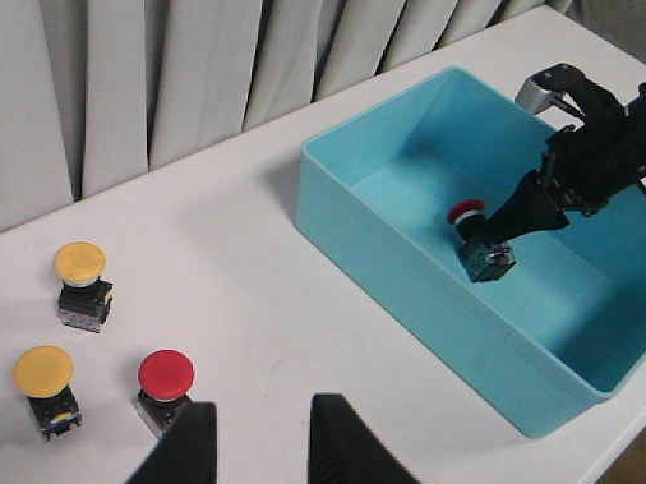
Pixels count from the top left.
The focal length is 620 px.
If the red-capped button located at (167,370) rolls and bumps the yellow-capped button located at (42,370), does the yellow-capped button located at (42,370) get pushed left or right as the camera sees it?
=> left
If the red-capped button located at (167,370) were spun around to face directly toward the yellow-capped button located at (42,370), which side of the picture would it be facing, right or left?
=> left
